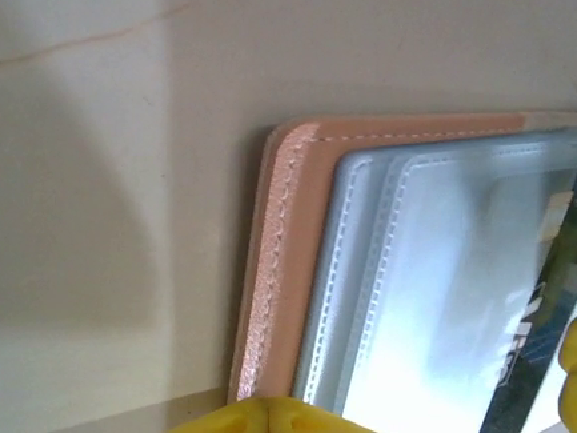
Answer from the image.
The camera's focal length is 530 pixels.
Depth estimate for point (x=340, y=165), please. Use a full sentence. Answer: The image puts point (x=340, y=165) at a depth of 80 millimetres.
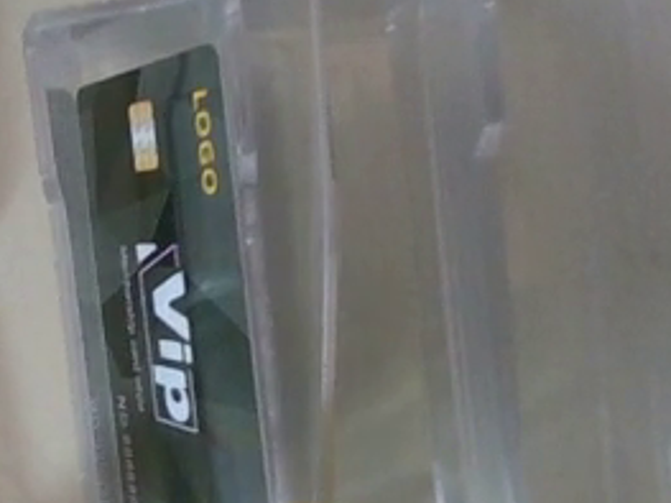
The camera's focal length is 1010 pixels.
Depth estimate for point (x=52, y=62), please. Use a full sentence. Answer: The image puts point (x=52, y=62) at a depth of 188 millimetres.
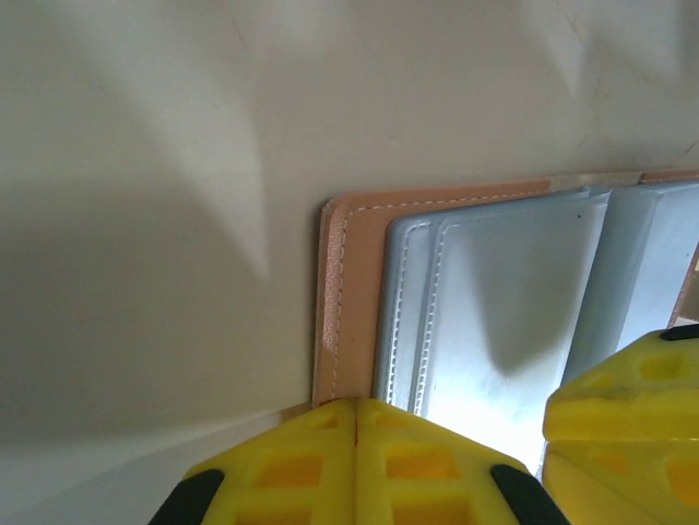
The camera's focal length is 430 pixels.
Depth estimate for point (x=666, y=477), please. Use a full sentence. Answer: The image puts point (x=666, y=477) at a depth of 78 millimetres.
